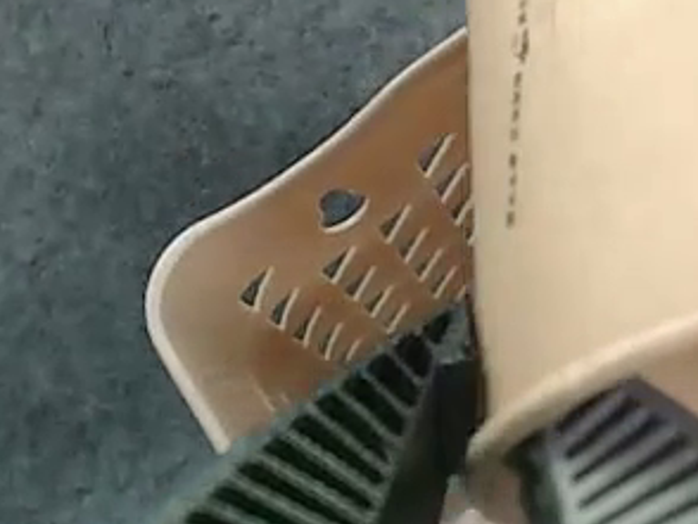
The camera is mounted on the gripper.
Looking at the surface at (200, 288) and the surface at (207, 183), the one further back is the surface at (207, 183).
